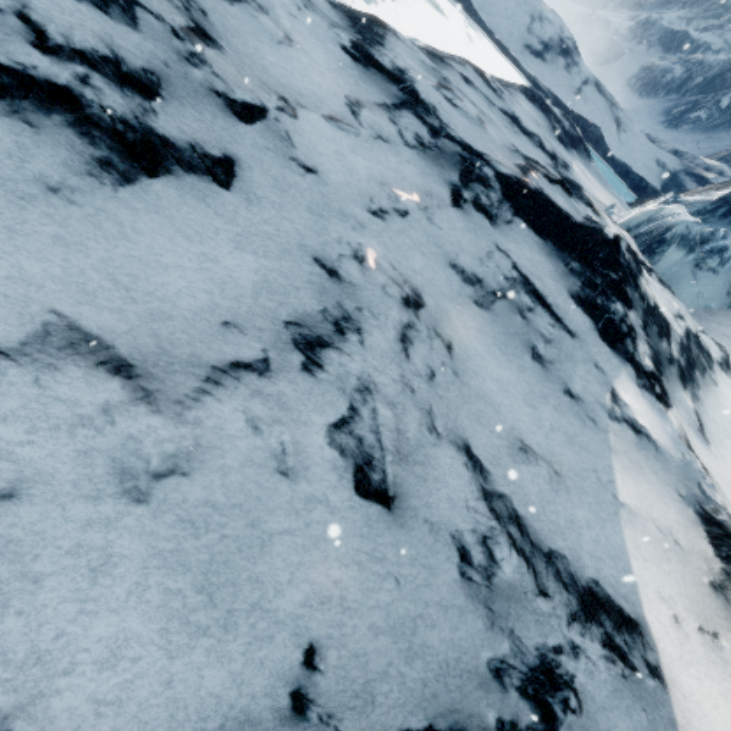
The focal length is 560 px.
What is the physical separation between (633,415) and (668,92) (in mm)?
64385

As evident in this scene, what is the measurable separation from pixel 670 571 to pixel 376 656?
5.07m

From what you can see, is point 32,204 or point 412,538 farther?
point 32,204

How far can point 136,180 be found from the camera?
5697 millimetres

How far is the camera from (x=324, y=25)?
40.7 ft

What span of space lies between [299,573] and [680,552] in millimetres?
6058

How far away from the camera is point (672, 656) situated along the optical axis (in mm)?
5449

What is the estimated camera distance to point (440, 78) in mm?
14242

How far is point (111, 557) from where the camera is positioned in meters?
3.22

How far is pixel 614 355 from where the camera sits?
34.1ft

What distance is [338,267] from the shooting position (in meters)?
6.79

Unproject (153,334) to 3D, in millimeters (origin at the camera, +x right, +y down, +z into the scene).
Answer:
(-1631, -203, 4575)

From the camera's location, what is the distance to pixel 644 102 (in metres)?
59.7

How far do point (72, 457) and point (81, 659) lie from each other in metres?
1.17

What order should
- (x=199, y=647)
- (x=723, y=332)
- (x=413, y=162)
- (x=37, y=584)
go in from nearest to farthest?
1. (x=37, y=584)
2. (x=199, y=647)
3. (x=413, y=162)
4. (x=723, y=332)

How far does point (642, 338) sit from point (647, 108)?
5848cm

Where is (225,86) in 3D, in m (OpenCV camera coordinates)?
(-1.67, -3.34, 7.53)

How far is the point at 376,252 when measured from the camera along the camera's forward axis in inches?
301

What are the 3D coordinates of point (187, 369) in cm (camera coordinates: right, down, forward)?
(-136, 7, 447)

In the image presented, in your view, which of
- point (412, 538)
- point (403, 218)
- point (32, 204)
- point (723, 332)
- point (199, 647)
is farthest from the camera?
point (723, 332)

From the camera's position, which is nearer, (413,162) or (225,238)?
(225,238)

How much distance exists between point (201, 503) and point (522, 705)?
2.73 meters
